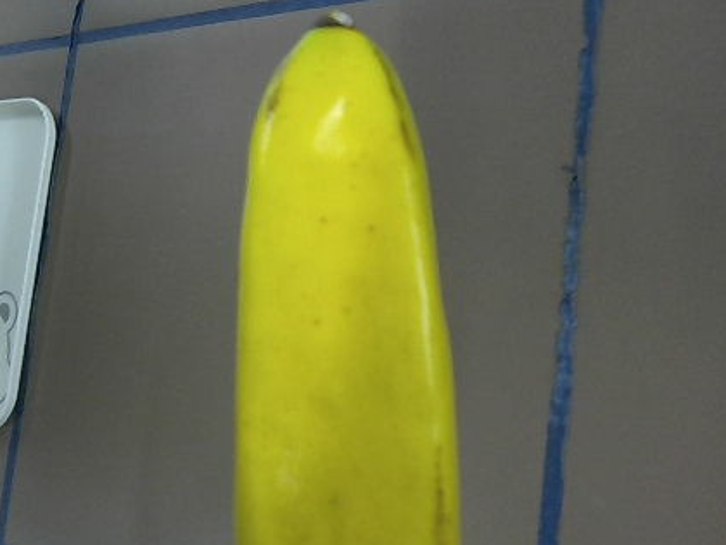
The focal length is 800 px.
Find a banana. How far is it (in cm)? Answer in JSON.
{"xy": [348, 544], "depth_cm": 12.6}
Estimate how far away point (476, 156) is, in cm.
42.5
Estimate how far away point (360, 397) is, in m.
0.129
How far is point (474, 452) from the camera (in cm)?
40.2
